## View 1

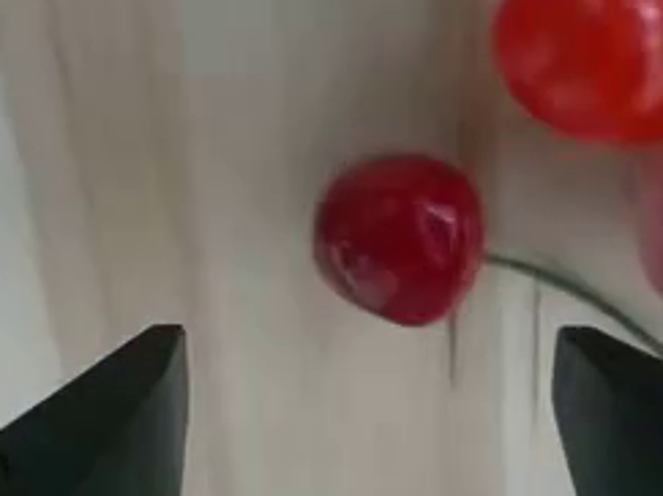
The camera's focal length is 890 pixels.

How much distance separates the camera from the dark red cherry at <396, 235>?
120 millimeters

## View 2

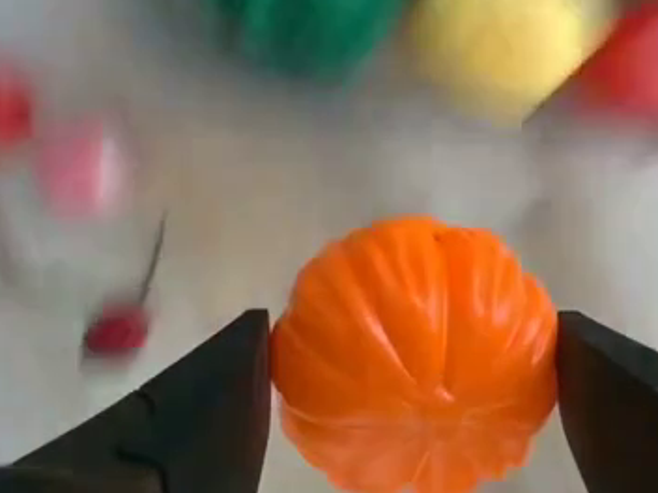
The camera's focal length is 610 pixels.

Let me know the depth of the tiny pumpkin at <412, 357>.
89 millimeters

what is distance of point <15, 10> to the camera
194 millimeters

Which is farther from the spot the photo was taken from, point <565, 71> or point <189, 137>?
Point <189, 137>

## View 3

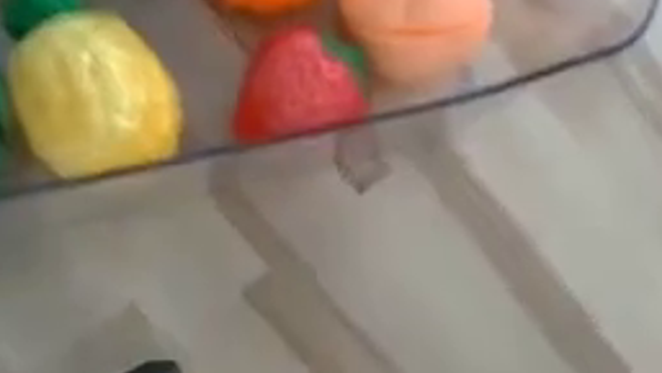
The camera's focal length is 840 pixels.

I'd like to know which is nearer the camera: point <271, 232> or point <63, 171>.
Point <63, 171>

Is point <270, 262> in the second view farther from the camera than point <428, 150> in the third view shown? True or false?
False

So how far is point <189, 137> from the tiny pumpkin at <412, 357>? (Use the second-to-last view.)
142 millimeters

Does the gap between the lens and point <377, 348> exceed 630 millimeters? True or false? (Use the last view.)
False

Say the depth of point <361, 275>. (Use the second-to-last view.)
91 millimeters

